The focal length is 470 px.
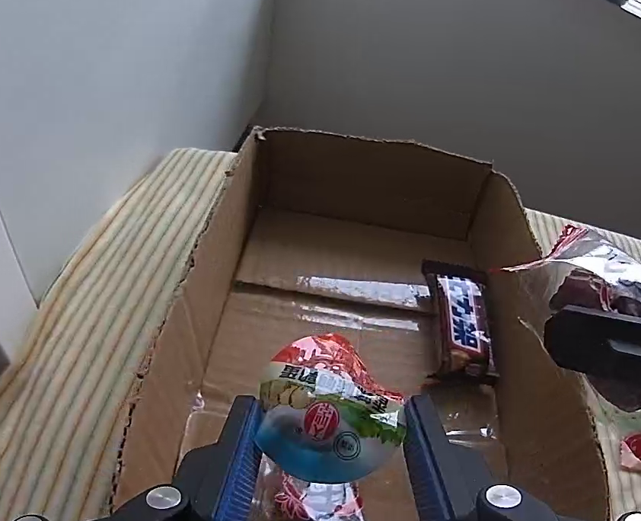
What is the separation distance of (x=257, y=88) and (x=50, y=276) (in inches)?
21.08

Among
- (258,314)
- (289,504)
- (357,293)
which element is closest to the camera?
(289,504)

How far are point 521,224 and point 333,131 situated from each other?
1.928ft

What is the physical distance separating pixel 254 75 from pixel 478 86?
1.180 ft

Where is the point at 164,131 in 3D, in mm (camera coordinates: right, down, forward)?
(-133, -112, 378)

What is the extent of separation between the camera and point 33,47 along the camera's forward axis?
176 millimetres

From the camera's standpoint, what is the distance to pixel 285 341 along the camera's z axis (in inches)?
9.52

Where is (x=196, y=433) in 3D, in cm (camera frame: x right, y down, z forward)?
(-5.6, 7.7, 19.5)

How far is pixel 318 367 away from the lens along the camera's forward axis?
0.119 metres

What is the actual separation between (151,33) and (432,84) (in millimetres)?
531

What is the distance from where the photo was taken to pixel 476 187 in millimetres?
303

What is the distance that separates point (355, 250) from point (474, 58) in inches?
21.33

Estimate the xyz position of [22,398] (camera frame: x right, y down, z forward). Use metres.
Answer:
(-0.146, 0.065, 0.189)

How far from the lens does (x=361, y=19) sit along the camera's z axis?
663mm

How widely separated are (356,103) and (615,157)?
1.618 feet

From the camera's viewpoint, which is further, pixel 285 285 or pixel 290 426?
pixel 285 285

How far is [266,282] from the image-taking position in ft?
0.881

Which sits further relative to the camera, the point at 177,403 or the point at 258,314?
the point at 258,314

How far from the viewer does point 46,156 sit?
213 millimetres

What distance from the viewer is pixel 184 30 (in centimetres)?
36.0

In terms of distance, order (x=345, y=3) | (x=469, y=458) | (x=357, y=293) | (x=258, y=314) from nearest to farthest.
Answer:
1. (x=469, y=458)
2. (x=258, y=314)
3. (x=357, y=293)
4. (x=345, y=3)

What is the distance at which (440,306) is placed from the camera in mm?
250

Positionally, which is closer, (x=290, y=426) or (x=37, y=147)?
(x=290, y=426)
